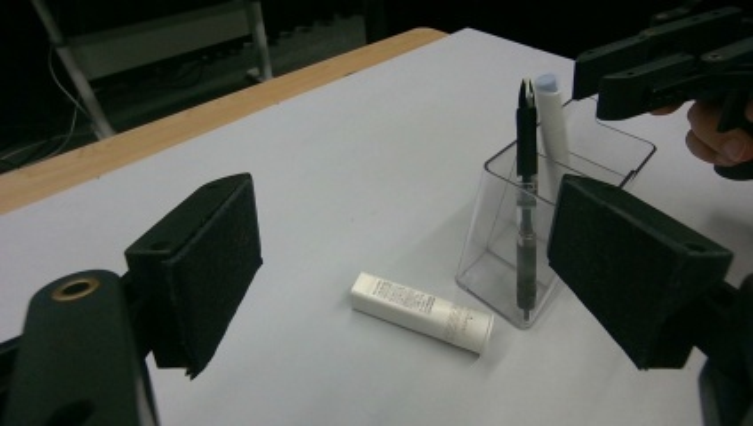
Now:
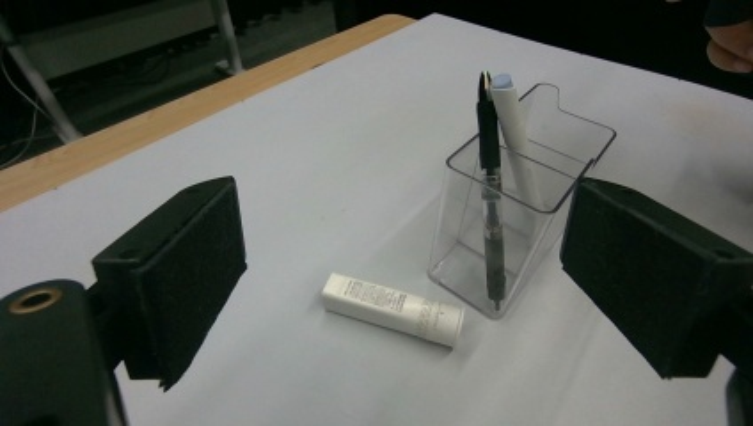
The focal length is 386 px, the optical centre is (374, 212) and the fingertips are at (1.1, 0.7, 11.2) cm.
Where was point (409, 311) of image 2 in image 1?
[437, 314]
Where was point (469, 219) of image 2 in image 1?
[500, 227]
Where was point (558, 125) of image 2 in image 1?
[596, 138]
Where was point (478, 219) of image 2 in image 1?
[510, 227]
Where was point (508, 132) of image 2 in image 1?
[549, 138]
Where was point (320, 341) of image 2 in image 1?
[346, 340]
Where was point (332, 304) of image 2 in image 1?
[360, 303]
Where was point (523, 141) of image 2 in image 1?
[563, 148]
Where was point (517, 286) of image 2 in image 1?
[548, 297]
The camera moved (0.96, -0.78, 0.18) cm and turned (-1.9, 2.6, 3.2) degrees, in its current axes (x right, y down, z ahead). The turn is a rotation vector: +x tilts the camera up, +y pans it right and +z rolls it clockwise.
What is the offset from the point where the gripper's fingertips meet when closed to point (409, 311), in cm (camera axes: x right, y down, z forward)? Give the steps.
In image 1: (437, 314)
Lens distortion: small
Corrected for the turn = (437, 314) rotated by (1.9, -2.6, -3.2) degrees = (424, 297)
Shift in x = 424 − 409 = 15 px
Pixels from centre = 424 − 374 = 50 px
Depth = (focal length × move right − pixels from centre × move ahead) ÷ shift = (386 × 0.96 − 50 × 0.18) ÷ 15 = (370.56 − 9) ÷ 15 = 361.56 ÷ 15 = 24.1 cm
Right of the camera = (x − centre x) × depth ÷ focal length = (409 − 374) × 24.1 ÷ 386 = 2.2 cm
Down from the camera = (y − centre y) × depth ÷ focal length = (311 − 212) × 24.1 ÷ 386 = 6.2 cm
Offset = (right, down, depth) − fingertips = (2.2, 6.2, 24.1) − (1.1, 0.7, 11.2) = (1.1, 5.5, 12.9) cm
Is that point where the fingertips would close? no
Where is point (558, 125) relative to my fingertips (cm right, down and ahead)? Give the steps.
In image 1: (596, 138)
Lens distortion: small, but the parallax is too slight for a reliable depth
Depth by eye ≈ 27.9 cm
Right of the camera ≈ 13.4 cm
Down from the camera ≈ -6.4 cm
Offset = (right, down, depth) − fingertips = (13.4, -6.4, 27.9) − (1.1, 0.7, 11.2) = (12.3, -7.1, 16.7) cm
Is that point where the fingertips would close? no
